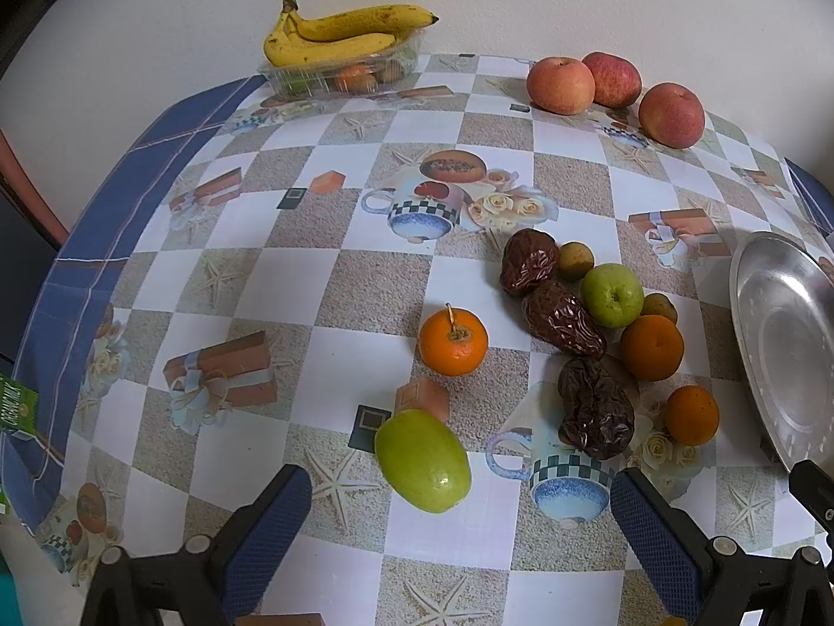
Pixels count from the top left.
### Which way should the wrist shift in the image, right or left, to go from hovering above the green fruit located at <423, 461> to hovering above the orange located at <651, 342>?
right

### Tap the orange located at <651, 342> on its side farthest from the green fruit located at <423, 461>. Does it scoot left or right as the camera sees it?
left

### With image rows numbered from the top starting at zero, is the row number of the orange located at <651, 342> larger than that of the green fruit located at <423, 461>?
no

### If pixels are streamed from the bottom row upward, does the orange located at <651, 342> arrive after the green fruit located at <423, 461>?
yes

